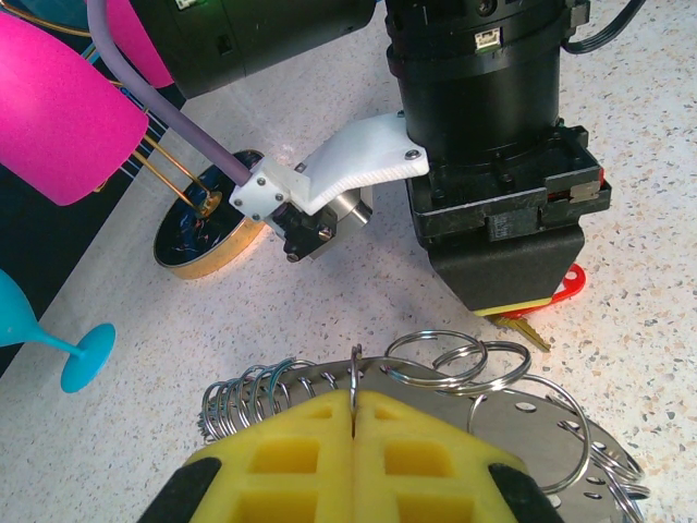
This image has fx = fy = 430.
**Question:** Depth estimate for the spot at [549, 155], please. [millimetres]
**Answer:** Roughly 146 mm

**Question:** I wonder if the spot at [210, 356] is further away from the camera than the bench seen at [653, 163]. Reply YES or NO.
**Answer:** YES

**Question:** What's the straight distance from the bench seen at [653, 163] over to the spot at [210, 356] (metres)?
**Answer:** Roughly 0.322 m

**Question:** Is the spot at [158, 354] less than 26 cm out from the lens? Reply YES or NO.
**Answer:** NO

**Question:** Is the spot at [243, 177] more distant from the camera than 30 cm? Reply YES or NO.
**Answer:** NO

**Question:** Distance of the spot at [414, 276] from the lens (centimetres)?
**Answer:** Roughly 27.5 cm

